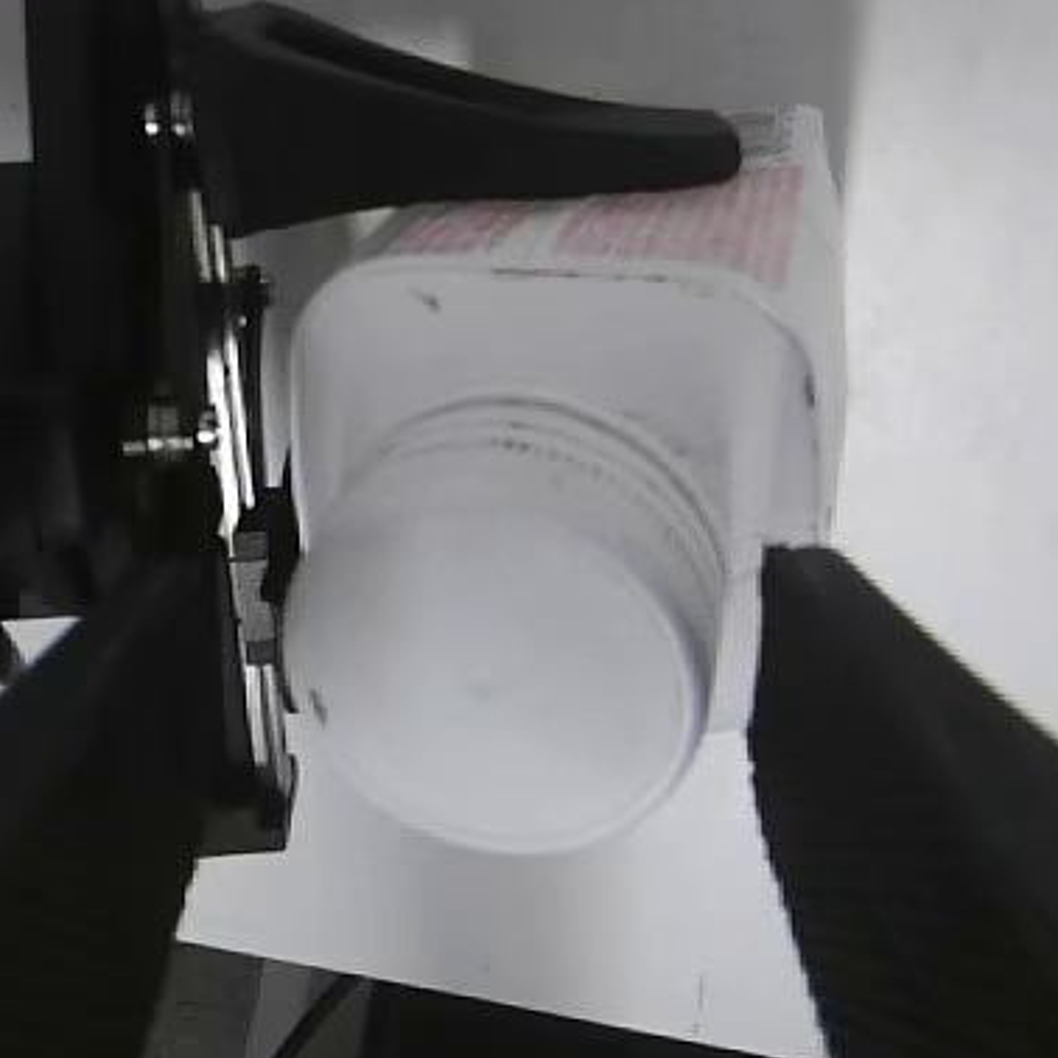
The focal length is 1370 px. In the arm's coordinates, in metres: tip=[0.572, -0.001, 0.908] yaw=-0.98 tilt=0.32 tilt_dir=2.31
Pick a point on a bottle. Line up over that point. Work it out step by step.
Bottle: at (566, 410)
Spot straight below the gripper: (491, 637)
Gap right in the picture ≈ 0.001 m
Gap up in the picture ≈ 0.012 m
Picture right, in the arm's axes = (cos(yaw), sin(yaw)) = (cos(-0.98), sin(-0.98)) = (0.557, -0.830)
Picture up, in the arm's axes = (-sin(yaw), cos(yaw)) = (0.830, 0.557)
Move = gap right * picture right + gap up * picture up = 0.001 * (0.557, -0.830) + 0.012 * (0.830, 0.557) = (0.011, 0.006) m
Goal = tip + move = (0.572, -0.001) + (0.011, 0.006) = (0.583, 0.005) m
Distance to move = sqrt(0.011^2 + 0.006^2) = 0.013 m
Lined up to begin with (within 0.02 m)? 0.013 < 0.02, so yes
